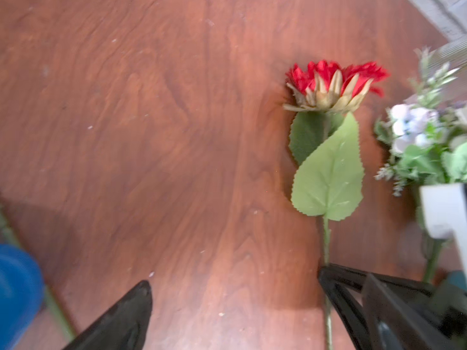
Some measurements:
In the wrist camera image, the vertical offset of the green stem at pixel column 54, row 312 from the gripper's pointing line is 3.3cm down.
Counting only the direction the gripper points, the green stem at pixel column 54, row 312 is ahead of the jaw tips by 1.3cm.
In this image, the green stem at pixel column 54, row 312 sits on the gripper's left.
